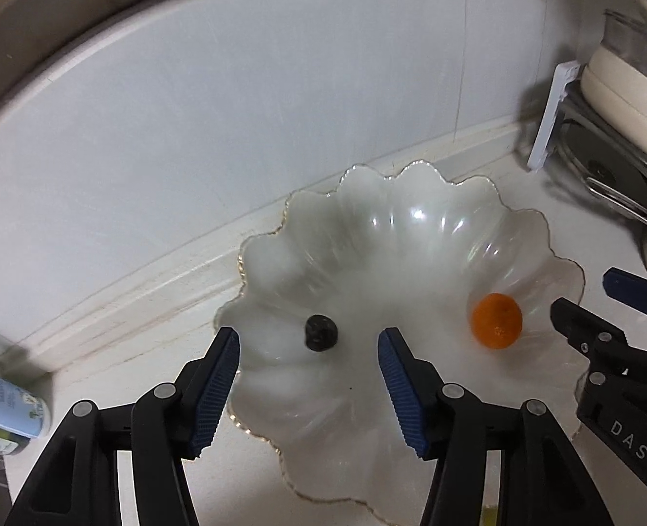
The Euclidean distance from the surface at (x=222, y=502) to the surface at (x=338, y=136) measures 32.9 cm.
The additional distance from the camera to the surface at (x=325, y=187), beyond the surface at (x=109, y=157), is 11.7 cm.
The distance between the lens and the surface at (x=133, y=135) is 15.9 cm.
The scene depth at the surface at (x=146, y=442) is 5.2 cm.
From the viewpoint of this photo, the surface at (x=195, y=380) is 8.0 cm away.
The camera sees the surface at (x=338, y=136) at a depth of 24.5 cm.
The scene depth at the surface at (x=222, y=502) is 17.6 cm.
